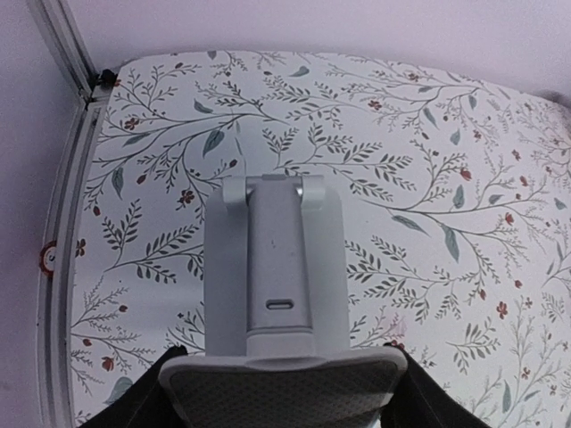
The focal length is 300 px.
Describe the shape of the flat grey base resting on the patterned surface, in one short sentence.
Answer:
It is a rectangle with rounded corners.
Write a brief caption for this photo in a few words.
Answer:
Grey hinged stand on floral surface
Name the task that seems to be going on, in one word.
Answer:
Grasping
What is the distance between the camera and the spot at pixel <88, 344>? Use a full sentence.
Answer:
In camera coordinates, the spot at pixel <88, 344> has a depth of 192 mm.
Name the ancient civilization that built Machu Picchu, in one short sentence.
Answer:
The Inca built Machu Picchu.
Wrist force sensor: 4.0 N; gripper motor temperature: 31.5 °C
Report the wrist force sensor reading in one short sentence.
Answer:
The wrist force sensor reads 4.0 N.
